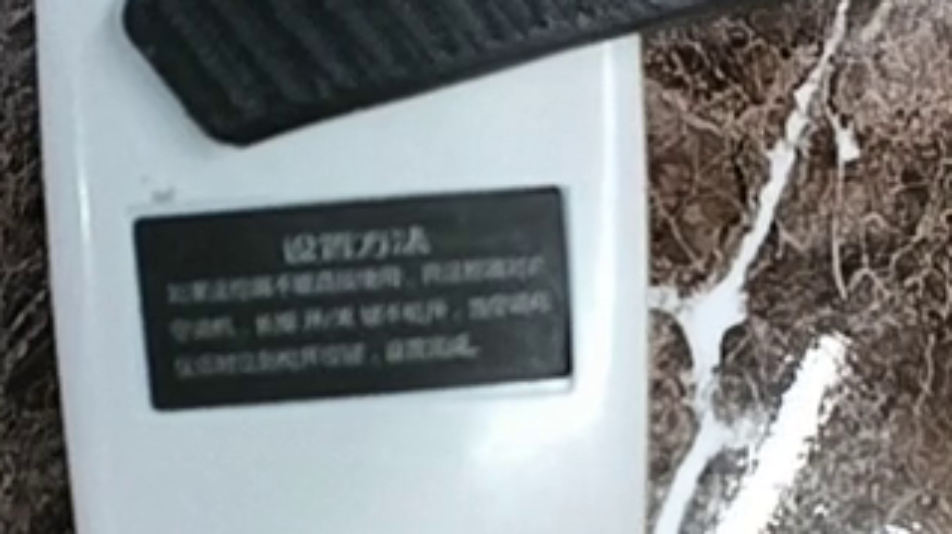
Along whichever side is longest, how long is the black printed label located at (395, 293), in centimeters? No need to be exact. Answer in JSON.
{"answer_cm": 4}
What distance is the black printed label located at (395, 293) from the camera at, in centimeters? No need to be exact. Answer in JSON.
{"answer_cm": 8}
Does a 3 centimetres opening suffice to grasp the black printed label located at (395, 293) across its width? Answer in JSON.
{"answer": true}
